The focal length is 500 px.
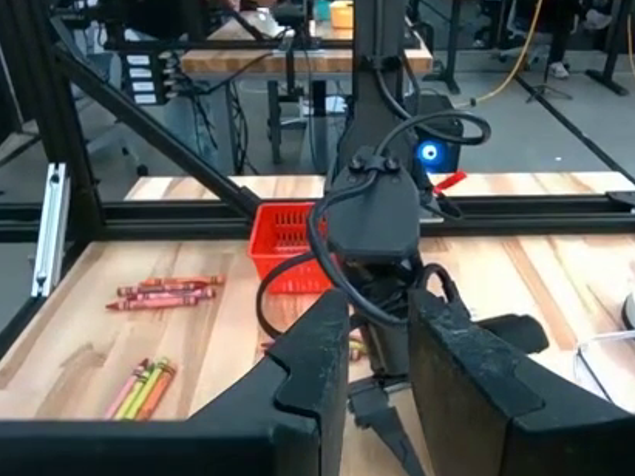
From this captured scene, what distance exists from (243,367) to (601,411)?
1.379ft

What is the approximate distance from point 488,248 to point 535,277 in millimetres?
71

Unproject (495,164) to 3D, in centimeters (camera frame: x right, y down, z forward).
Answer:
(101.2, -41.8, 281.4)

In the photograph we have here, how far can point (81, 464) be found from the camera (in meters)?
0.04

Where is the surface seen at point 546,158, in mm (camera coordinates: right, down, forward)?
(1332, -463, 2858)

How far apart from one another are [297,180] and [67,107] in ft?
1.10

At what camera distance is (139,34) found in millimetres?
1786

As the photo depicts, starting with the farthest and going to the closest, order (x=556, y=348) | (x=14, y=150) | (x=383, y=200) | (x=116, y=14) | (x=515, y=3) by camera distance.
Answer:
(x=515, y=3), (x=14, y=150), (x=116, y=14), (x=556, y=348), (x=383, y=200)

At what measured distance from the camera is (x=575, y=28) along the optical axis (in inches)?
161.07

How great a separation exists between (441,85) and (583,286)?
3904 millimetres

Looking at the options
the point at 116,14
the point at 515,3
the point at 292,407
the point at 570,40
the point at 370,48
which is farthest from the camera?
the point at 570,40

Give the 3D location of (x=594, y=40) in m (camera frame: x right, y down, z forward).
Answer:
(2.522, -1.795, 4.422)

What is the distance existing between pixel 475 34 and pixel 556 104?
1030 mm

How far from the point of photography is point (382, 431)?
1.097 feet

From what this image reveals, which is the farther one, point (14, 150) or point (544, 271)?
point (14, 150)

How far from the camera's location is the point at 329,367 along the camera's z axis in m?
0.07

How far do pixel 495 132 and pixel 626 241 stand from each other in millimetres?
2844

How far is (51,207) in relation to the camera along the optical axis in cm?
58.0

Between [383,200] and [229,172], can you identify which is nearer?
[383,200]

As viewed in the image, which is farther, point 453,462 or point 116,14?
point 116,14

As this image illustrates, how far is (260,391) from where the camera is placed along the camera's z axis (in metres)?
0.07

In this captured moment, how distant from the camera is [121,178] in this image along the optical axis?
2.58 metres

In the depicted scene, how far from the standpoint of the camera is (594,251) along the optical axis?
1.946 ft
